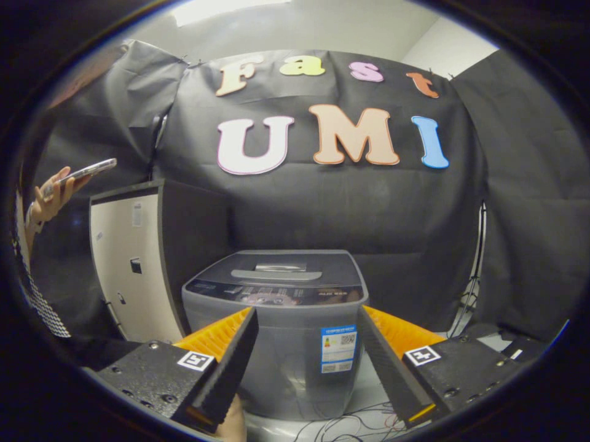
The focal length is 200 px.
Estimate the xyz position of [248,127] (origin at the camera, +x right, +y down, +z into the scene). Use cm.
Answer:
(-18.9, -42.3, 70.7)

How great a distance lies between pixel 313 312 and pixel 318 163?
1.824 feet

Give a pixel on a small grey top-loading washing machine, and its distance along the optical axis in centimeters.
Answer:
[286,343], 30.5 centimeters

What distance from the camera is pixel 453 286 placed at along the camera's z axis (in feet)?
2.283

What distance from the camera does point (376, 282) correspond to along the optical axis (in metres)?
0.669

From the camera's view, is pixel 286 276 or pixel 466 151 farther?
pixel 466 151

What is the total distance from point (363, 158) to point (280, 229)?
0.421m

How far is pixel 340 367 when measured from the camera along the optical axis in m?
0.310

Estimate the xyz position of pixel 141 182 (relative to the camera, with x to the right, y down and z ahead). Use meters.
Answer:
(-0.599, -0.179, 0.597)

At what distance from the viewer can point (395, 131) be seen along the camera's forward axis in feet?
2.177

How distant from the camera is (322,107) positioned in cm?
66.4

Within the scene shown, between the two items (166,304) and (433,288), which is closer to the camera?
(166,304)

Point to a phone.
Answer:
(85,170)

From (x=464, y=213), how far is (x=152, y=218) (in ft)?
3.549

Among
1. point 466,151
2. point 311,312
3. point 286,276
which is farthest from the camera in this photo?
point 466,151

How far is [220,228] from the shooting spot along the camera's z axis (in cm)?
59.6

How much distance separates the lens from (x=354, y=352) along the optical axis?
31.1 cm

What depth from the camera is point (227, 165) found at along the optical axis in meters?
0.682

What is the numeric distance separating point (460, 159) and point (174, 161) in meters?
1.237
